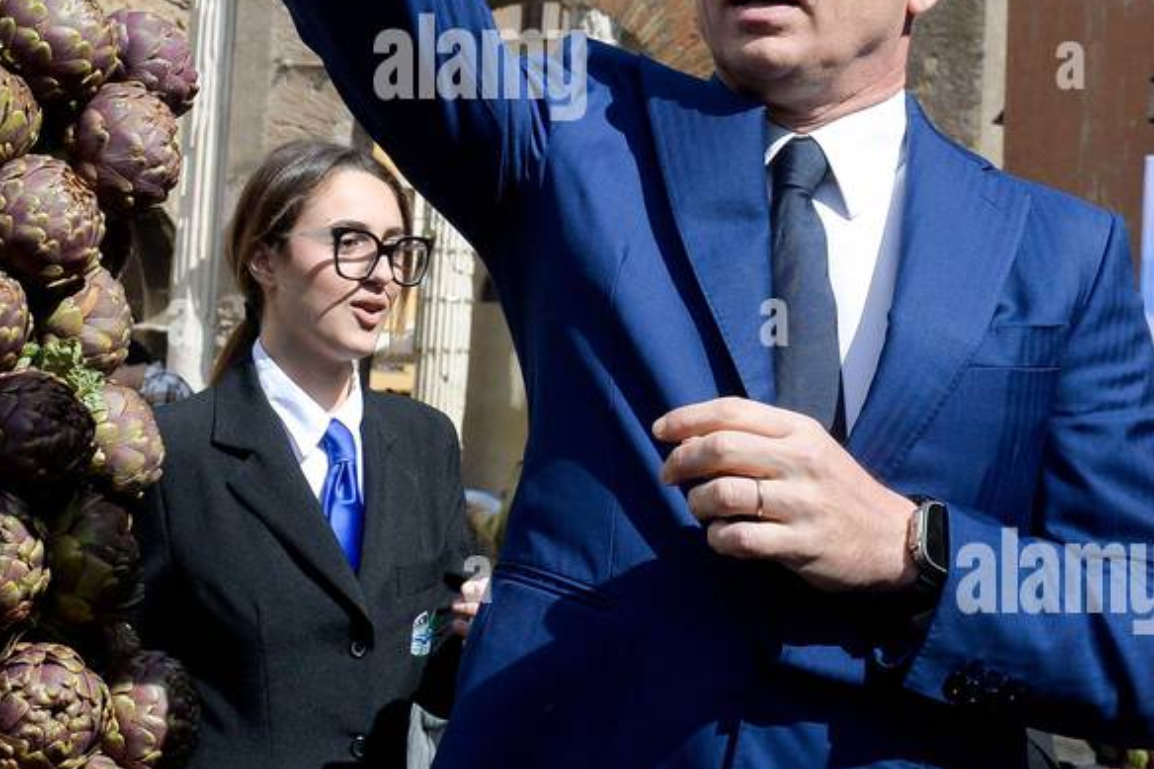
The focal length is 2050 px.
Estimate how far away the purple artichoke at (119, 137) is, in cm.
310.5
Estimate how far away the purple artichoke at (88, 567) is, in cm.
297.3
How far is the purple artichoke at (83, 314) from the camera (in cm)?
311.7
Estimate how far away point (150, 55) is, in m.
3.271
